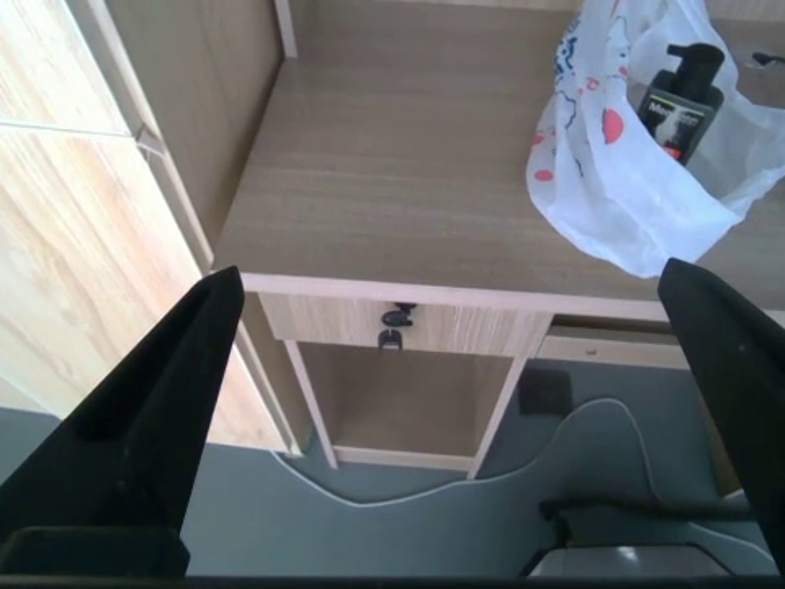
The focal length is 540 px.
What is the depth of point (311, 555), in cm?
101.8
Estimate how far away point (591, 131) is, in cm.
46.1
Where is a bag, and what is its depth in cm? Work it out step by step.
Position in the image: (645, 139)
Edges: (547, 218), (728, 50)
Size in pixels = sqrt((728 - 547)**2 + (218 - 50)**2) = 247 px
Actual size ~ 20.1 cm
Depth = focal length * actual size / size in pixels = 540 * 20.1 / 247 = 43.9 cm
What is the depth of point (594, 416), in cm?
114.8
